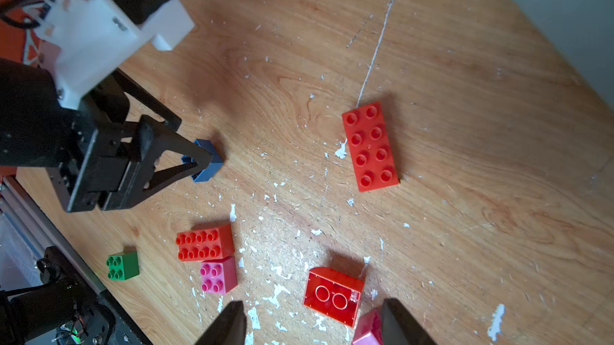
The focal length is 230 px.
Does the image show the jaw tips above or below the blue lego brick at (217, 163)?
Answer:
The jaw tips appear below the blue lego brick at (217, 163) in the image.
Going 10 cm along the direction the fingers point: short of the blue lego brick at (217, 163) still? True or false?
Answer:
True.
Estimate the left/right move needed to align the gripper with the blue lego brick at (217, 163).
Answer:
10.9 cm to the left, approximately.
